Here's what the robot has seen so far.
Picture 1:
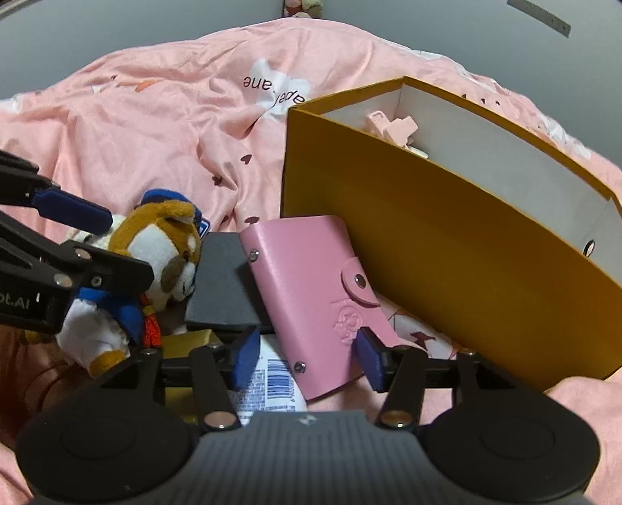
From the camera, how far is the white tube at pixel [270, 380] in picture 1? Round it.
15 centimeters
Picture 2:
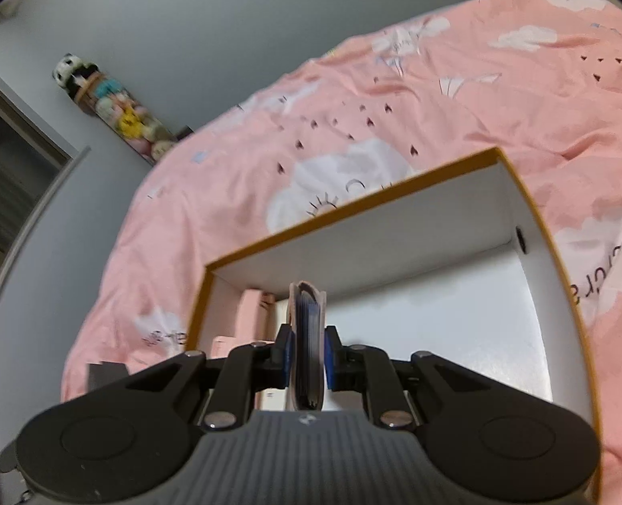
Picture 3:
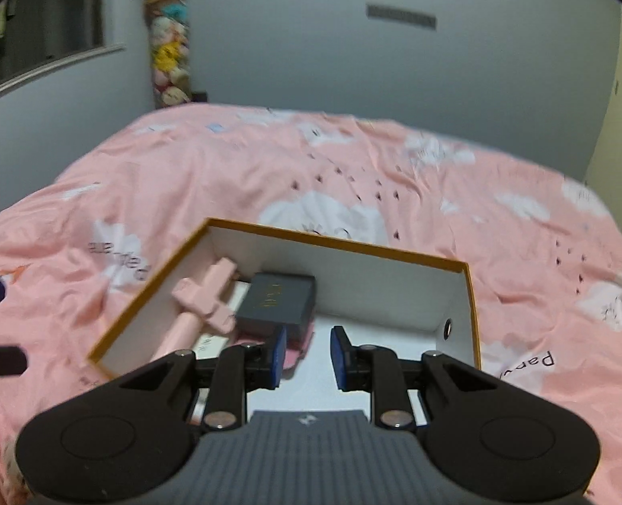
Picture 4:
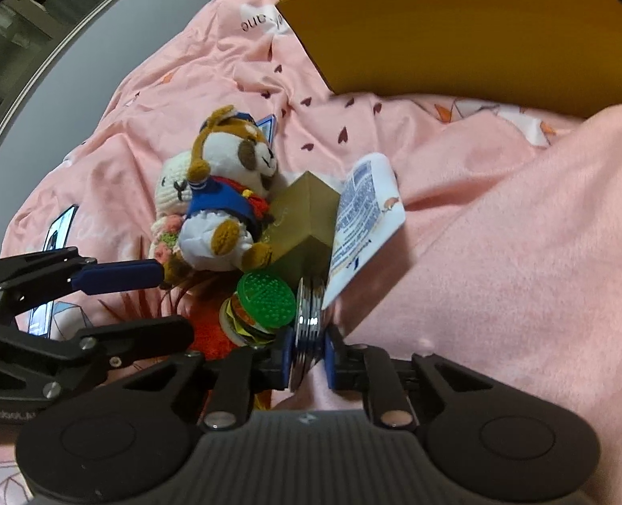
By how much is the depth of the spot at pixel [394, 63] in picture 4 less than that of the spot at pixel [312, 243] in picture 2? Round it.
8 centimeters
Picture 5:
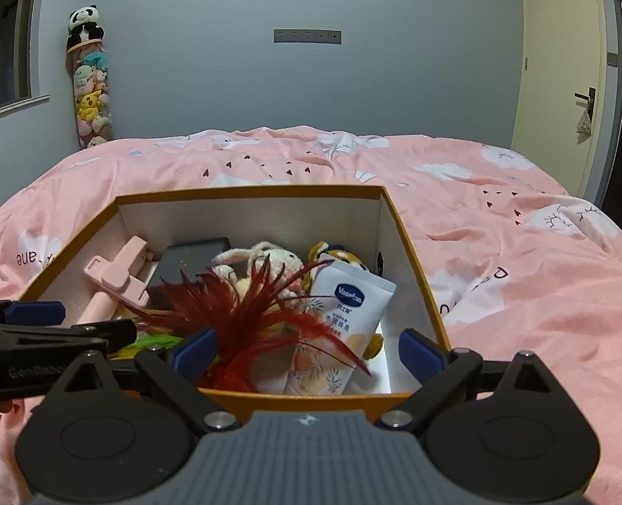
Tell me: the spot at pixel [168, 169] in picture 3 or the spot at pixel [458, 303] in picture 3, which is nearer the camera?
The spot at pixel [458, 303] in picture 3
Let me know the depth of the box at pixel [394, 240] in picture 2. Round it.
25 centimeters
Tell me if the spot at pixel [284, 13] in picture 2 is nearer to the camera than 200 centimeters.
Yes
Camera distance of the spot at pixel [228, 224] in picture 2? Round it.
41 centimeters
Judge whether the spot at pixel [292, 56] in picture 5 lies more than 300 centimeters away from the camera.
No
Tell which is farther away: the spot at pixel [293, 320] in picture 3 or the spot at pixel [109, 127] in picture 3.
The spot at pixel [109, 127] in picture 3
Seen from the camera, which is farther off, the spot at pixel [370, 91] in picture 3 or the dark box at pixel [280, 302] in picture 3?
The spot at pixel [370, 91] in picture 3
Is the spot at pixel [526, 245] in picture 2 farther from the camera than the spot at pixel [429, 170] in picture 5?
No
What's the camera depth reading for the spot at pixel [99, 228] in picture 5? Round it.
26 centimeters
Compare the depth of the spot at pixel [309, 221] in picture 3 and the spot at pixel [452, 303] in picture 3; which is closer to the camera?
The spot at pixel [452, 303] in picture 3
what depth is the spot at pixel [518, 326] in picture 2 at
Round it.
20 centimeters
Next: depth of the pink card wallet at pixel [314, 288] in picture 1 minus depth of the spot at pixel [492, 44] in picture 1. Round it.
-104 centimeters
